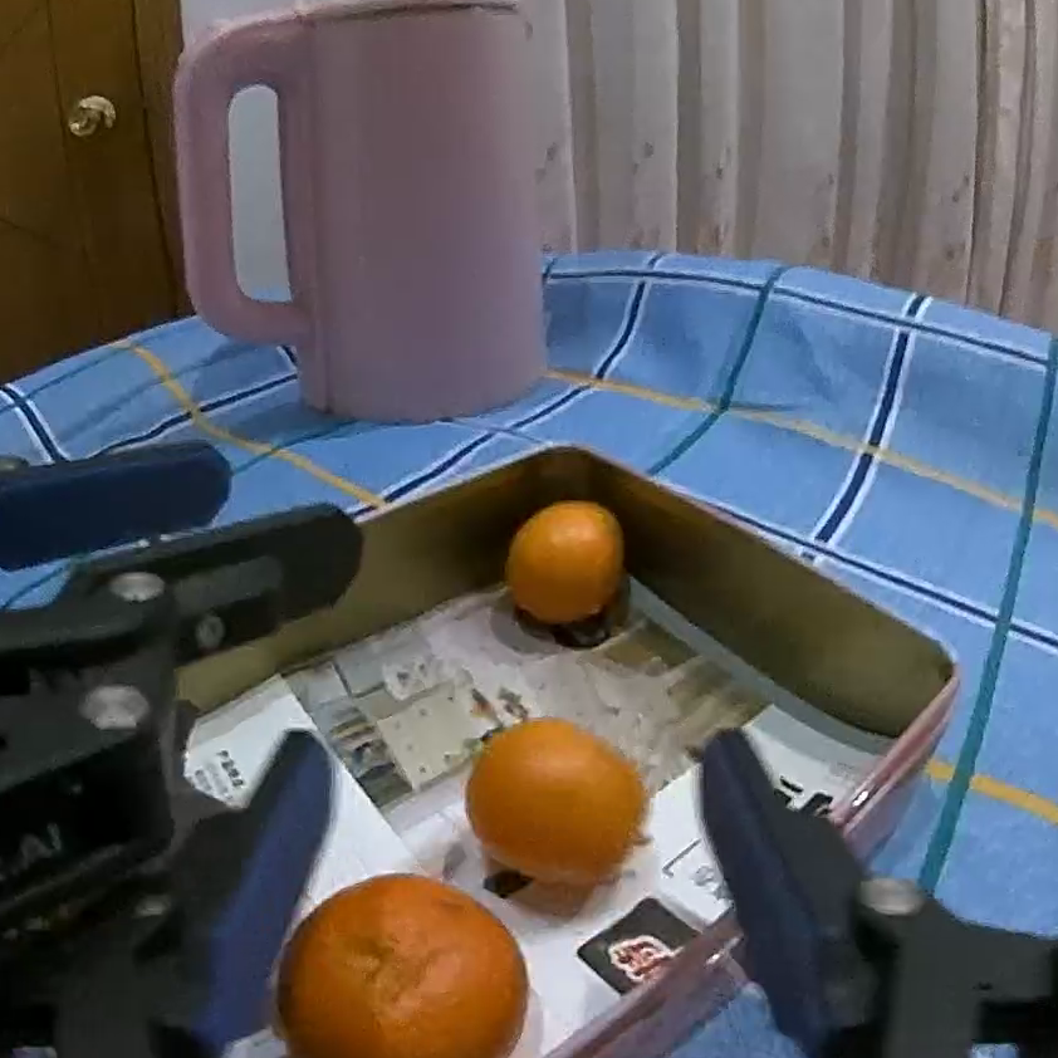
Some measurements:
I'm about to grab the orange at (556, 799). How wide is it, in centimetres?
Around 3.9cm.
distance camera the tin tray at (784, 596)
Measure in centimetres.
Around 19.6cm.
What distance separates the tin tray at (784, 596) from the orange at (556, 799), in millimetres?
Around 87mm.
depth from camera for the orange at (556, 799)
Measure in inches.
Around 5.9in.
